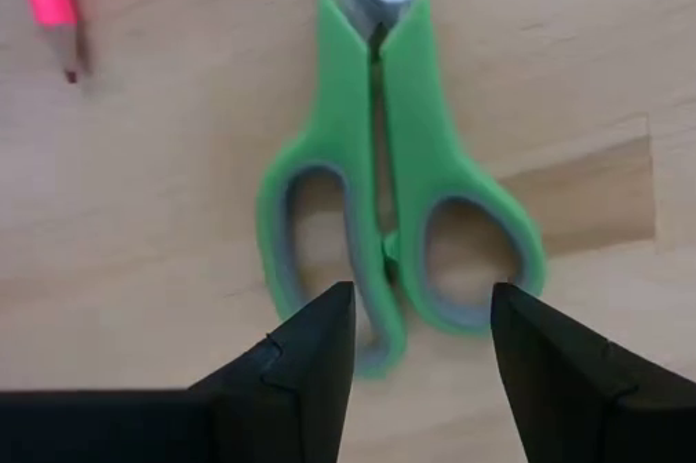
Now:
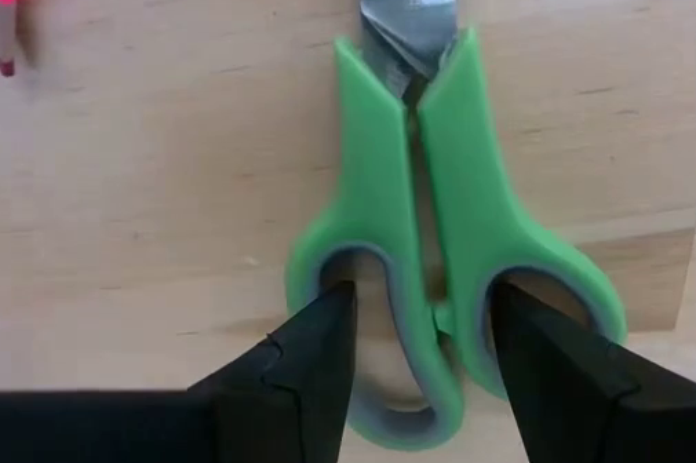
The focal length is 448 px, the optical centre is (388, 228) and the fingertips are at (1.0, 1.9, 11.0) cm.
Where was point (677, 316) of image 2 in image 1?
[654, 223]
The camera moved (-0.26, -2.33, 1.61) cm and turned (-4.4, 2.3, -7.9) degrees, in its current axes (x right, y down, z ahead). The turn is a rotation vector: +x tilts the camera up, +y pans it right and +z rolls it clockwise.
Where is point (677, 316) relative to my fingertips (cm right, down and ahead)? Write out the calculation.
Match in image 1: (654, 223)
Lens distortion: small
Without the rotation = (654, 223) rotated by (4.4, -2.3, 7.9) degrees = (631, 224)
Disparity in y = 224 - 316 = -92 px
Pixels from centre = 224 - 228 = -4 px
Depth = (focal length * move down - pixels from centre * move ahead) / disparity = (448 * (-2.33) - (-4) * 1.61) / (-92) = (-1043.84 - (-6.44)) / (-92) = -1037.4 / (-92) = 11.3 cm
Right of the camera = (x - centre x) * depth / focal length = (677 - 388) * 11.3 / 448 = 7.3 cm
Down from the camera = (y - centre y) * depth / focal length = (316 - 228) * 11.3 / 448 = 2.2 cm
Offset = (right, down, depth) - fingertips = (7.3, 2.2, 11.3) - (1.0, 1.9, 11.0) = (6.3, 0.3, 0.3) cm
Would the fingertips close on that exact spot? no
